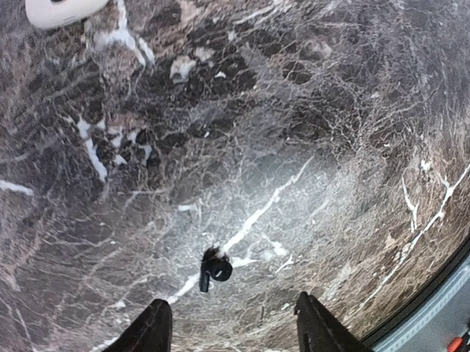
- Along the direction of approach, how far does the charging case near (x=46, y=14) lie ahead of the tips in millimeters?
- Approximately 53 millimetres.
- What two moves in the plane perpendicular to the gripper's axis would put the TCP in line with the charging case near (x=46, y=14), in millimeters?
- 99 millimetres to the left, 129 millimetres up.
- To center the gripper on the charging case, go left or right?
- Left.
